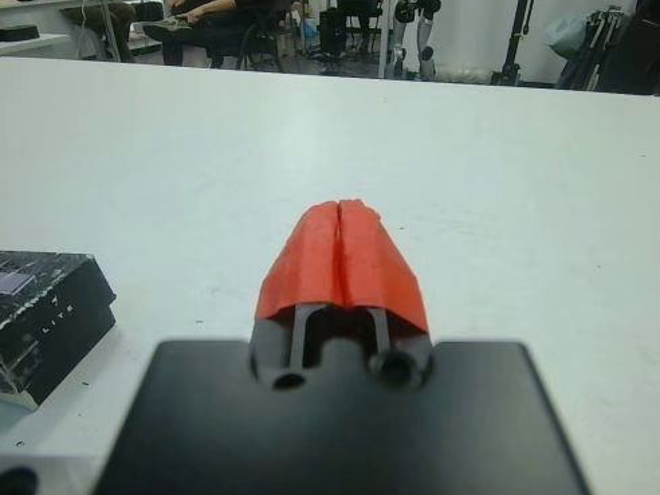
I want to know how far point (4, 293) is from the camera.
It's about 15.8 centimetres away.
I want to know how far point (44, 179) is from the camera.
It's about 33.7 centimetres away.
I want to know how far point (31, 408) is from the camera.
It's about 15.6 centimetres away.
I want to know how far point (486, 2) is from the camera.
It's about 247.2 centimetres away.
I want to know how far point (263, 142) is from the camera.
It's about 41.7 centimetres away.
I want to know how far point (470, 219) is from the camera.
It's about 28.1 centimetres away.
